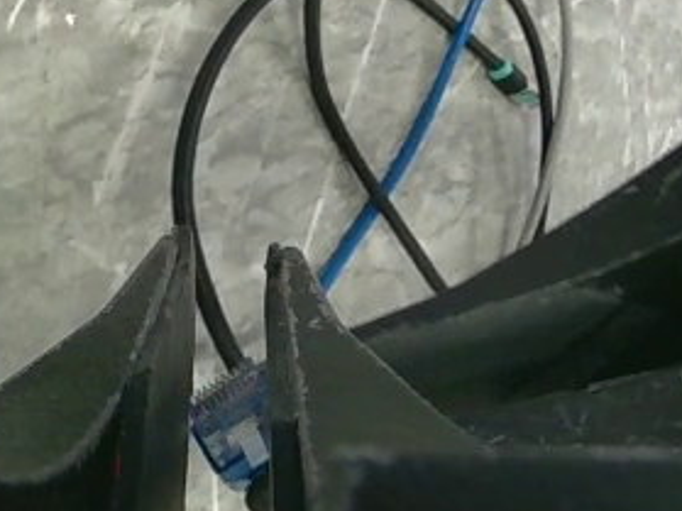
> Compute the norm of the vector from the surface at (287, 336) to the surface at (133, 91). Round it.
9 in
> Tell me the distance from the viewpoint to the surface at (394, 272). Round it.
17 in
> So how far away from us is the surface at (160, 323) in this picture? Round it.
4 in
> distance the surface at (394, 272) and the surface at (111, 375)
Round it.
14 in
